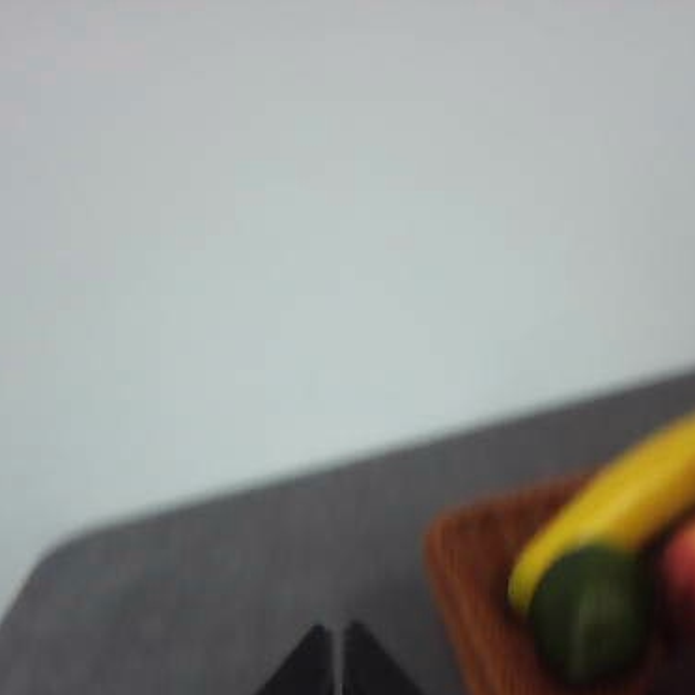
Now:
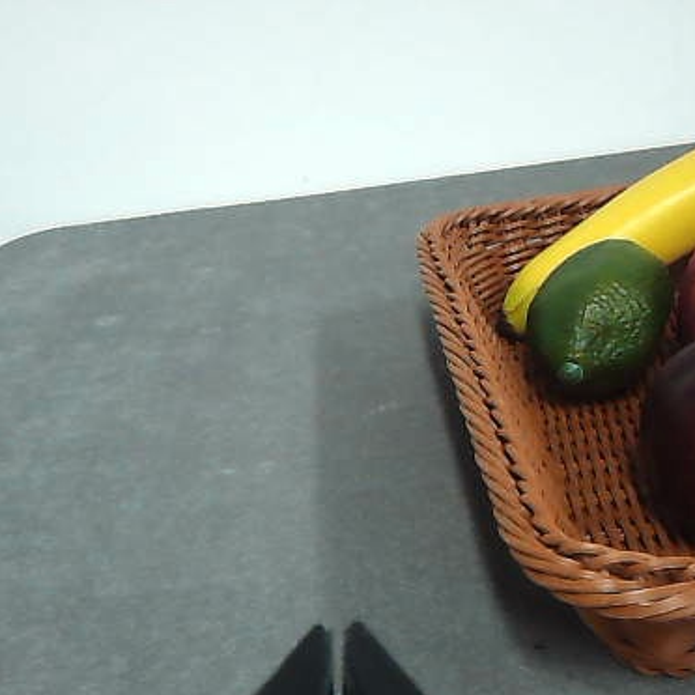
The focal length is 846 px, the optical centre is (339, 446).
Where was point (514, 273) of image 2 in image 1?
[512, 557]
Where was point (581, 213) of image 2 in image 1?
[560, 501]
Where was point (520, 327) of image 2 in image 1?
[524, 613]
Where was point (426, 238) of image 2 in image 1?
[428, 540]
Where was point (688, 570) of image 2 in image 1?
out of view
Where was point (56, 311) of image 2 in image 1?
[103, 620]
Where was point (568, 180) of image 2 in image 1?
[548, 435]
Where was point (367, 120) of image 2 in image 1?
[361, 403]
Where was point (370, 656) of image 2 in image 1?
on the gripper
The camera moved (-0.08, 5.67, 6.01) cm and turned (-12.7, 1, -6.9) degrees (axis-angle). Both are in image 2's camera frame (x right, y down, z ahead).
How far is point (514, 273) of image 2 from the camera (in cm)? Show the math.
Match in image 1: (512, 557)
Lens distortion: small
Corrected for the turn = (512, 557) rotated by (12.7, -1, 6.9) degrees = (492, 388)
Disparity in y = 388 − 273 = 115 px
Pixels from centre = 388 − 446 = -58 px
Depth = (focal length × move down − pixels from centre × move ahead) ÷ disparity = (846 × 5.67 − (-58) × 6.01) ÷ 115 = (4796.82 − (-348.58)) ÷ 115 = 5145.4 ÷ 115 = 44.7 cm
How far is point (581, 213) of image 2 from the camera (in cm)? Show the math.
Match in image 1: (560, 501)
Lens distortion: small
Corrected for the turn = (560, 501) rotated by (12.7, -1, 6.9) degrees = (549, 338)
Disparity in y = 338 − 213 = 125 px
Pixels from centre = 338 − 446 = -108 px
Depth = (focal length × move down − pixels from centre × move ahead) ÷ disparity = (846 × 5.67 − (-108) × 6.01) ÷ 125 = (4796.82 − (-649.08)) ÷ 125 = 5445.9 ÷ 125 = 43.6 cm
